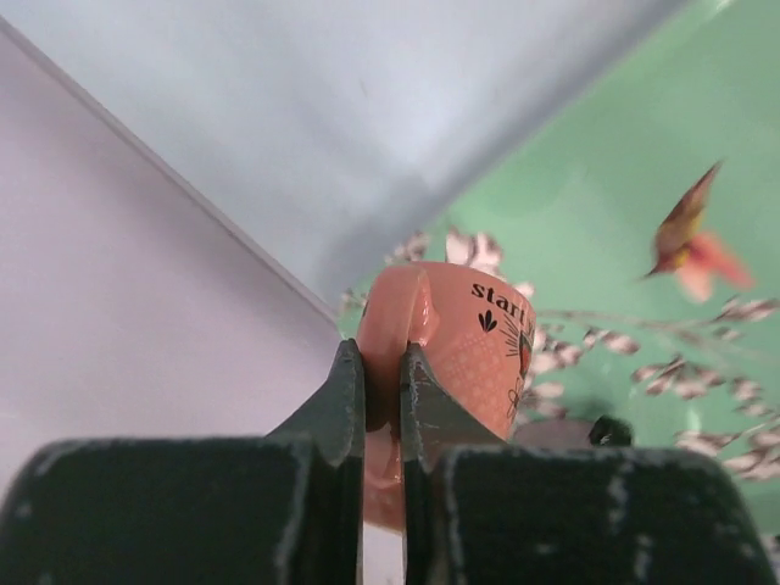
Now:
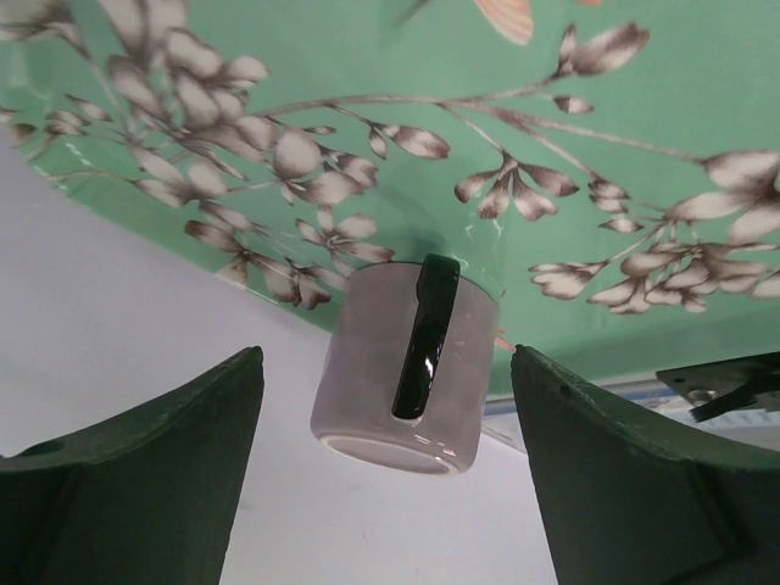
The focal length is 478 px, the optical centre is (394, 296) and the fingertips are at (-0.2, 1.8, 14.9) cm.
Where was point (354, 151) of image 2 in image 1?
[570, 342]
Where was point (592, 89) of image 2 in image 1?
[744, 326]
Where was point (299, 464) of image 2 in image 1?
out of view
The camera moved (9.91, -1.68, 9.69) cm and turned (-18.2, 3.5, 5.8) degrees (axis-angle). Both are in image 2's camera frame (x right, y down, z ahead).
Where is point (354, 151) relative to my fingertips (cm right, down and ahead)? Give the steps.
In image 1: (570, 342)
Lens distortion: small
With the camera's turn undone = (570, 342) rotated by (18.2, -3.5, -5.8) degrees = (537, 172)
Parallax in x = 537 - 354 = 183 px
Pixels from centre = 537 - 394 = 143 px
Depth = (focal length * move right - pixels from centre * move ahead) / parallax = (478 * 9.91 - 143 * 9.69) / 183 = (4736.98 - 1385.67) / 183 = 3351.31 / 183 = 18.3 cm
Right of the camera = (x - centre x) * depth / focal length = (354 - 394) * 18.3 / 478 = -1.5 cm
Down from the camera = (y - centre y) * depth / focal length = (151 - 296) * 18.3 / 478 = -5.6 cm
From the fingertips = (right, down, depth) - fingertips = (-1.5, -5.6, 18.3) - (-0.2, 1.8, 14.9) = (-1.3, -7.4, 3.4) cm
Is that point where the fingertips would close? no
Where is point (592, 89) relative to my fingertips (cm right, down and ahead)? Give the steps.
In image 1: (744, 326)
Lens distortion: small
With the camera's turn undone = (744, 326) rotated by (18.2, -3.5, -5.8) degrees = (708, 139)
Parallax in x = 708 - 592 = 116 px
Pixels from centre = 708 - 394 = 314 px
Depth = (focal length * move right - pixels from centre * move ahead) / parallax = (478 * 9.91 - 314 * 9.69) / 116 = (4736.98 - 3042.66) / 116 = 1694.32 / 116 = 14.6 cm
Right of the camera = (x - centre x) * depth / focal length = (592 - 394) * 14.6 / 478 = 6.0 cm
Down from the camera = (y - centre y) * depth / focal length = (89 - 296) * 14.6 / 478 = -6.3 cm
From the fingertips = (right, down, depth) - fingertips = (6.0, -6.3, 14.6) - (-0.2, 1.8, 14.9) = (6.2, -8.1, -0.3) cm
Is that point where the fingertips would close? no
